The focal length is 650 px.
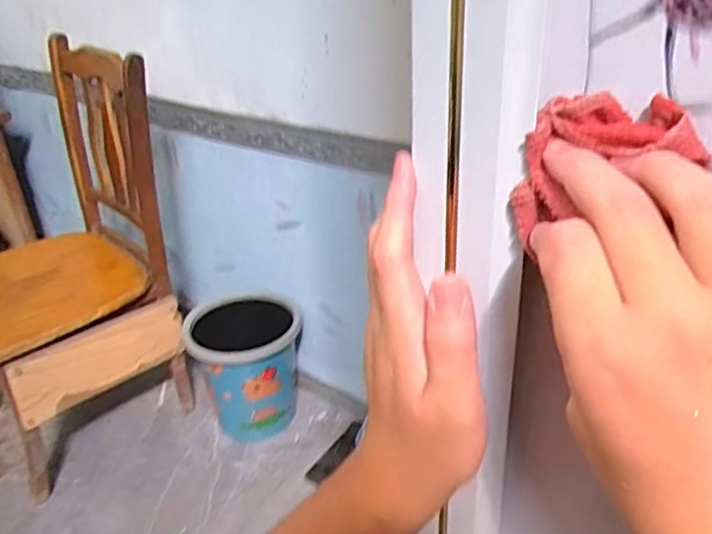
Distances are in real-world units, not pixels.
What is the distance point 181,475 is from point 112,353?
1.007 feet

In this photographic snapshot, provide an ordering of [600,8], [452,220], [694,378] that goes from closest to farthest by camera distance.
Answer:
[694,378] → [600,8] → [452,220]

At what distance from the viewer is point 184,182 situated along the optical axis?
1.579 m

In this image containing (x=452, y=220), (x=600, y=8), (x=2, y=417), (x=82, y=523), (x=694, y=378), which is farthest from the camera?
(x=2, y=417)

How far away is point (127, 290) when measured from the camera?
1.346 m

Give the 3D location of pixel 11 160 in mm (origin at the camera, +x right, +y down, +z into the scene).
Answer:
(-1054, -327, 1967)

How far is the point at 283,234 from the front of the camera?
1463 millimetres

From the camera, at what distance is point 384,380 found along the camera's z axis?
34.3 cm

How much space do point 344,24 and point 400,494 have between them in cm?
99.2

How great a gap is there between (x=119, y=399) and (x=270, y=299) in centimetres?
47.3

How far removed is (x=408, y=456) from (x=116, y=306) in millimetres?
1124

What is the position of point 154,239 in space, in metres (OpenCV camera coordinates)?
(-0.423, -0.059, 1.353)

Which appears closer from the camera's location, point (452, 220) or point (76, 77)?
point (452, 220)

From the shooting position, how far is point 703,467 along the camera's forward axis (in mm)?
212

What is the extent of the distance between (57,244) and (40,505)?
56.9cm

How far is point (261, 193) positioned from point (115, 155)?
324 millimetres

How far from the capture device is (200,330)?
4.707ft

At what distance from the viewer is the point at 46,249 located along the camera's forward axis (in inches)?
58.98

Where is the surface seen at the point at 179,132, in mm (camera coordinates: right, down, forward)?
(-405, -308, 1472)

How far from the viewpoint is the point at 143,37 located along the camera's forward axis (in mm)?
1452

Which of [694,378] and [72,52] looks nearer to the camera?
[694,378]

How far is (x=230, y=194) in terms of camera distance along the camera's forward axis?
1.501 metres

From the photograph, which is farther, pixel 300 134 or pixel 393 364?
pixel 300 134
